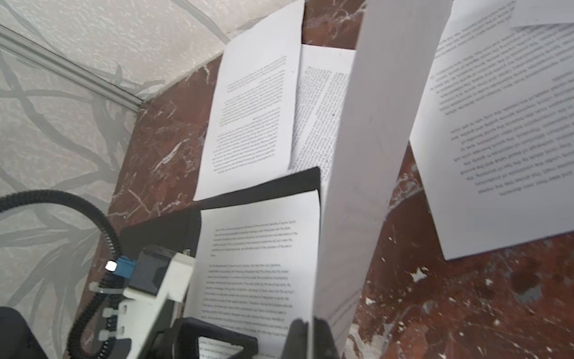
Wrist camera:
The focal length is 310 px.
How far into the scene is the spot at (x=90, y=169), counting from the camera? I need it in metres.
0.813 metres
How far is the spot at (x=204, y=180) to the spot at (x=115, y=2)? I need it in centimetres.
37.9 centimetres
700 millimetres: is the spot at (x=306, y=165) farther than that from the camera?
no
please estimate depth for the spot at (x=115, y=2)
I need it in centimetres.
59.6 centimetres
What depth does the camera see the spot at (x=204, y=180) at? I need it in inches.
20.5 inches
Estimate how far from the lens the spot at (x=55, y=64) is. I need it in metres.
0.759 metres
